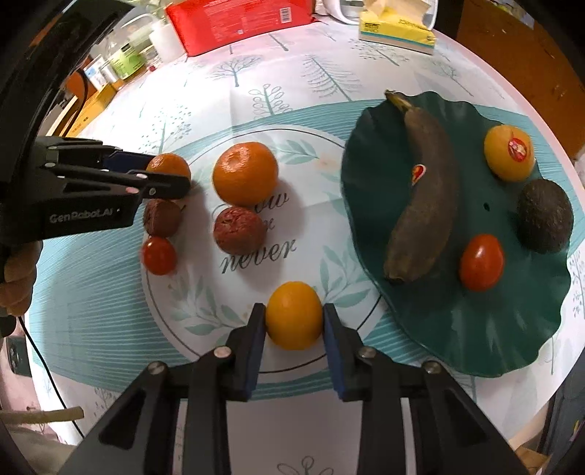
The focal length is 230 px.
1. Estimate the distance from the camera to the spot at x=173, y=254.
About 14.1 centimetres
2. Estimate the distance from the camera to the spot at x=153, y=107.
About 23.5 centimetres
3. Estimate the distance from the camera to the spot at x=270, y=156.
About 13.3 centimetres
4. Estimate the distance from the camera to the spot at x=310, y=434.
About 10.4 centimetres
